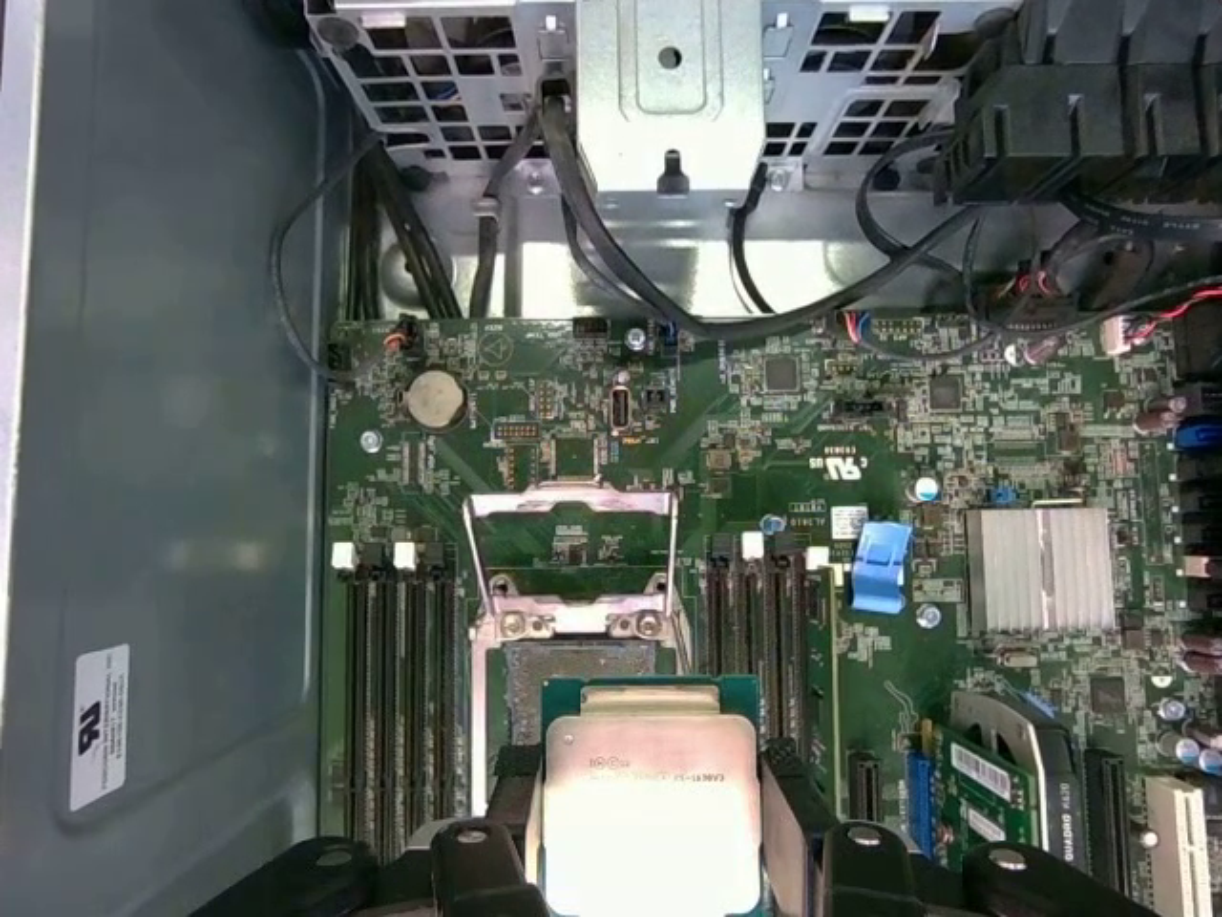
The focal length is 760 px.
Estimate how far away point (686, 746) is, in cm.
14.5
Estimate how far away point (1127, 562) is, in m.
0.26
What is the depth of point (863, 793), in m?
0.25
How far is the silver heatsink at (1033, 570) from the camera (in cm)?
25.3
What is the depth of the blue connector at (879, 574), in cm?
25.3
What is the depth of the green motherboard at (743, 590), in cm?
26.5
